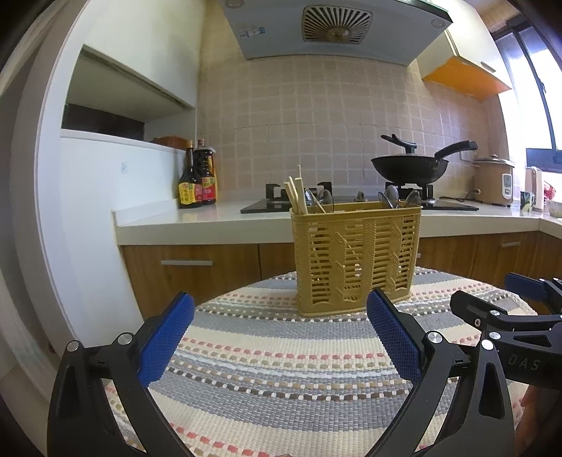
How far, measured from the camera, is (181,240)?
445mm

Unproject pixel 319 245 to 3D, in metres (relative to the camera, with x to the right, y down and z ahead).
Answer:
(0.046, 0.015, 0.258)

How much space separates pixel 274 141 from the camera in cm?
94.0

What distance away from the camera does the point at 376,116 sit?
2.862 ft

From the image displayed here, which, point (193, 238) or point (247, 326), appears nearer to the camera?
point (247, 326)

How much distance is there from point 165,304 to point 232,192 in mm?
639

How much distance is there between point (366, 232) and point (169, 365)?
0.290 meters

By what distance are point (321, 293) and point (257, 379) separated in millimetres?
141

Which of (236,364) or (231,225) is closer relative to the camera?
(236,364)

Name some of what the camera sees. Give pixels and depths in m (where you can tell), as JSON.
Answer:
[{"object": "black wok", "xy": [411, 167], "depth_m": 0.580}, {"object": "tan slatted utensil basket", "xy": [357, 257], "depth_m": 0.261}, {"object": "striped woven cloth", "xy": [281, 366], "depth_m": 0.201}, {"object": "white kitchen counter", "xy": [211, 220], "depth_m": 0.447}, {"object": "rice cooker", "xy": [494, 179]}]

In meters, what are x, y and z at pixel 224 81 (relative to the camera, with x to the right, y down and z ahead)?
(-0.287, -0.773, 0.878)

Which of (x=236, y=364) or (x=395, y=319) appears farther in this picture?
(x=236, y=364)

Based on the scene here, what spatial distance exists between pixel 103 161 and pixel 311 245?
54.9 cm

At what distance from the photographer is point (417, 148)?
887 mm

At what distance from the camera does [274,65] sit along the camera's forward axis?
33.28 inches

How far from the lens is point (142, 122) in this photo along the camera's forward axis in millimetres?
901

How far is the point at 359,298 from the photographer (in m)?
0.277

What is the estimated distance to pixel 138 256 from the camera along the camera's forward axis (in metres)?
0.476
